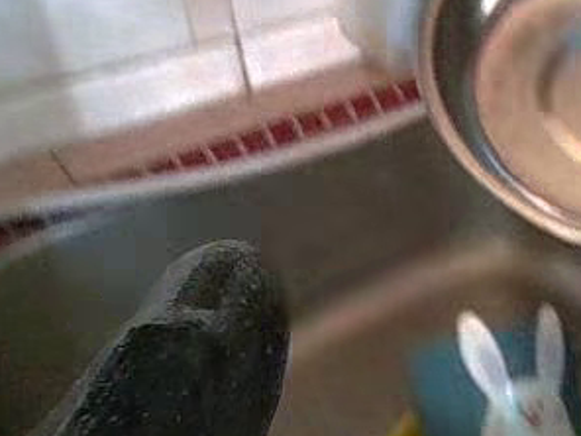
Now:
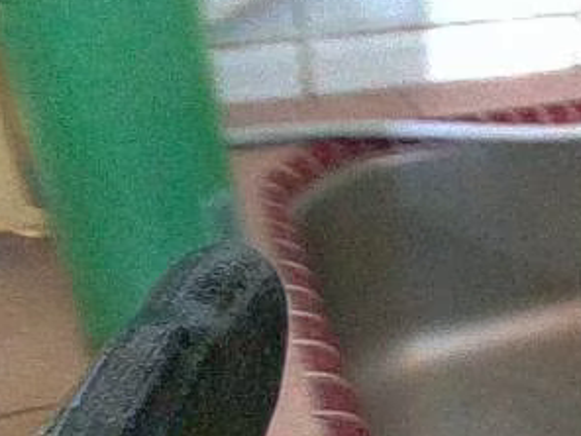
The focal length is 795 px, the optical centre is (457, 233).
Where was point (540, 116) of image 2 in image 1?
[206, 157]
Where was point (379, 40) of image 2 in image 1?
[11, 102]
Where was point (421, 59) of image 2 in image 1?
[69, 111]
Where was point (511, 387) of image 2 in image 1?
out of view
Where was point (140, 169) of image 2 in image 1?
out of view
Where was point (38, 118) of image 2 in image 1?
out of view
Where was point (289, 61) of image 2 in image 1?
out of view
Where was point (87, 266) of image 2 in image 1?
out of view
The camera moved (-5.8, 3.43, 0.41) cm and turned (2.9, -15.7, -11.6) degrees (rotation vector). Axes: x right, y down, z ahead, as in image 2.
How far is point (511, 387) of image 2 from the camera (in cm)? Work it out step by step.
In image 1: out of view, so can't triangulate
Depth ≈ 48.1 cm
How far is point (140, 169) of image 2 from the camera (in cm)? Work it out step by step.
In image 1: out of view, so can't triangulate
Depth ≈ 22.9 cm
